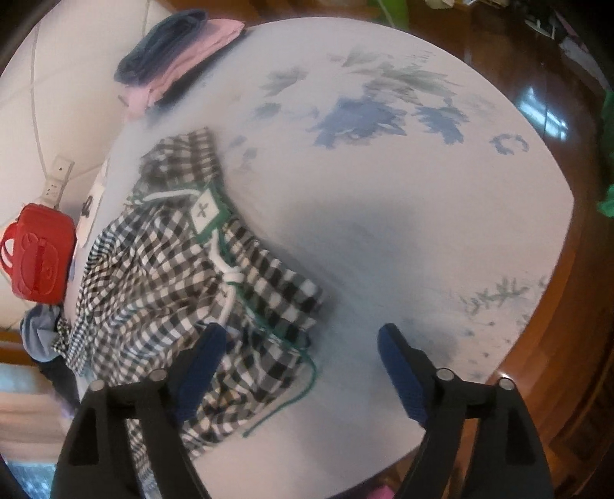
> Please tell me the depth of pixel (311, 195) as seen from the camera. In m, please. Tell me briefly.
That's 0.172 metres.
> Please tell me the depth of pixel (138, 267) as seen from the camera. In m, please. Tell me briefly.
That's 0.239 metres.
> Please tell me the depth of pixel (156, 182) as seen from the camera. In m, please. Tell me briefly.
That's 0.198 metres.
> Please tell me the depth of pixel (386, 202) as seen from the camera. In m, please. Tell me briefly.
That's 0.149 metres.
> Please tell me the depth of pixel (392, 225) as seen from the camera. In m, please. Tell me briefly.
That's 0.144 metres.
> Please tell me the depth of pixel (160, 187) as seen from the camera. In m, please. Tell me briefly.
That's 0.198 metres.
